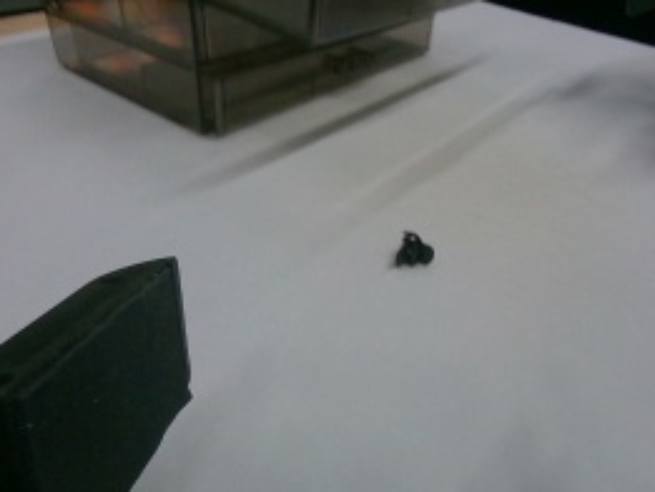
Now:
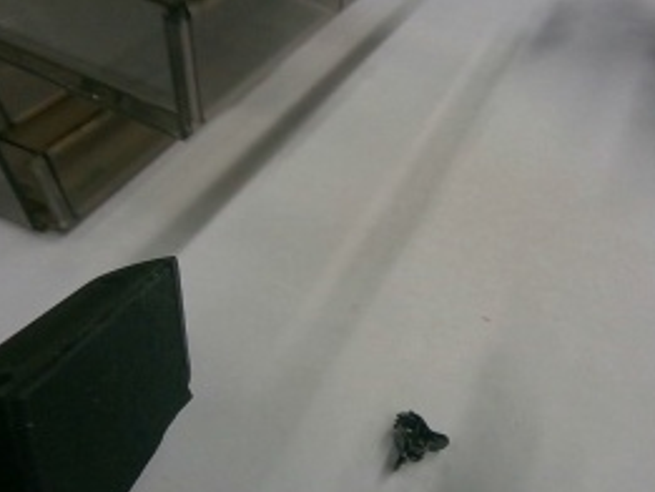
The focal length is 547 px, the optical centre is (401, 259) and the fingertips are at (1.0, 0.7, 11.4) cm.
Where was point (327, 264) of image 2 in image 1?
[374, 178]
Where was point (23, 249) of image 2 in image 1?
[188, 144]
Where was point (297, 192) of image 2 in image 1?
[364, 142]
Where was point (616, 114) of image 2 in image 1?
[616, 135]
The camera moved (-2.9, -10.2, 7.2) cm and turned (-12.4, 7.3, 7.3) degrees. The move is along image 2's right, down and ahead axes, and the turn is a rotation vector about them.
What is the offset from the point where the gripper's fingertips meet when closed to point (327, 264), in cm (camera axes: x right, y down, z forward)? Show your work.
Same point in image 1: (374, 178)
Lens distortion: small
Corrected for the turn = (374, 178) rotated by (12.4, -7.3, -7.3) degrees = (281, 58)
Parallax in y = 58 - 264 = -206 px
Pixels from centre = 58 - 259 = -201 px
Depth = (focal length * move down - pixels from centre * move ahead) / parallax = (547 * (-10.2) - (-201) * 7.2) / (-206) = (-5579.4 - (-1447.2)) / (-206) = -4132.2 / (-206) = 20.1 cm
Right of the camera = (x - centre x) * depth / focal length = (327 - 401) * 20.1 / 547 = -2.7 cm
Down from the camera = (y - centre y) * depth / focal length = (264 - 259) * 20.1 / 547 = 0.2 cm
From the fingertips = (right, down, depth) - fingertips = (-2.7, 0.2, 20.1) - (1.0, 0.7, 11.4) = (-3.7, -0.5, 8.7) cm
Would closing now pinch that exact spot? no
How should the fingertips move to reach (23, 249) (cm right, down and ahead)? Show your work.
Same point in image 1: (188, 144)
Lens distortion: small
Corrected for the turn = (188, 144) rotated by (12.4, -7.3, -7.3) degrees = (61, 38)
Parallax in y = 38 - 249 = -211 px
Pixels from centre = 38 - 259 = -221 px
Depth = (focal length * move down - pixels from centre * move ahead) / parallax = (547 * (-10.2) - (-221) * 7.2) / (-211) = (-5579.4 - (-1591.2)) / (-211) = -3988.2 / (-211) = 18.9 cm
Right of the camera = (x - centre x) * depth / focal length = (23 - 401) * 18.9 / 547 = -13.1 cm
Down from the camera = (y - centre y) * depth / focal length = (249 - 259) * 18.9 / 547 = -0.3 cm
From the fingertips = (right, down, depth) - fingertips = (-13.1, -0.3, 18.9) - (1.0, 0.7, 11.4) = (-14.1, -1.0, 7.5) cm
Would closing now pinch that exact spot? no
